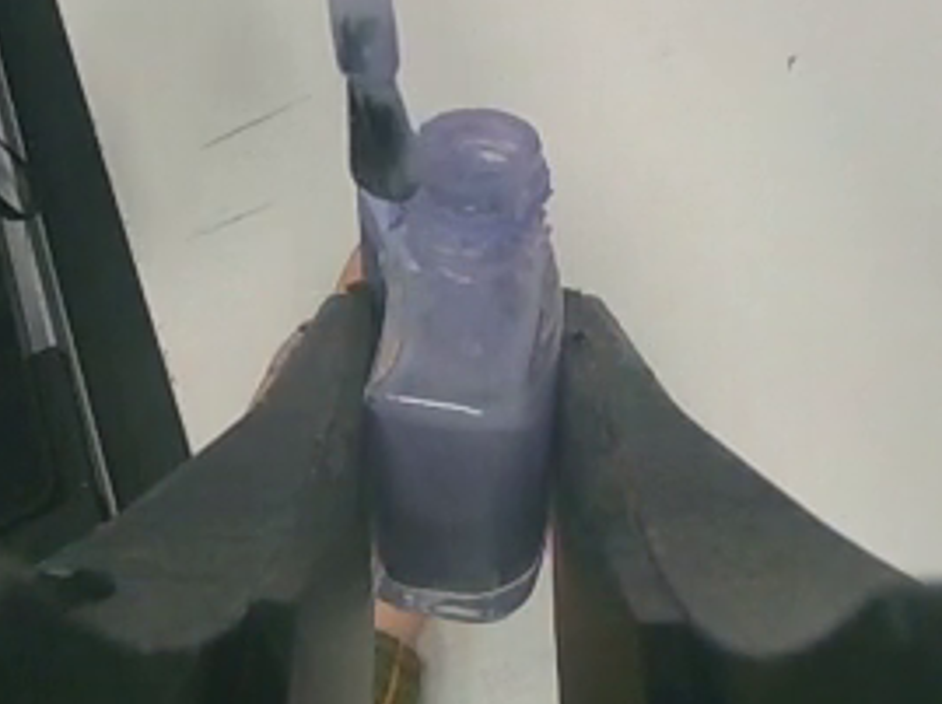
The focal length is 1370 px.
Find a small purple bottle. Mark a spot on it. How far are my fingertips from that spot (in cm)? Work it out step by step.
Where the fingertips would meet: at (471, 329), depth ≈ 14.9 cm
Small purple bottle: at (460, 397), depth ≈ 11.3 cm
Ahead = object depth - fingertip depth = 11.3 - 14.9 = -3.6 cm
Right of the fingertips ≈ -0.1 cm
Down from the fingertips ≈ 0.1 cm
Distance = √(ahead² + right² + down²) = √((-3.6)² + (-0.1)² + 0.1²) = 3.6 cm
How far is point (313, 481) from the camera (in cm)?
9.3
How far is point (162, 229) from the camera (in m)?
0.558
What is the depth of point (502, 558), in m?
0.120
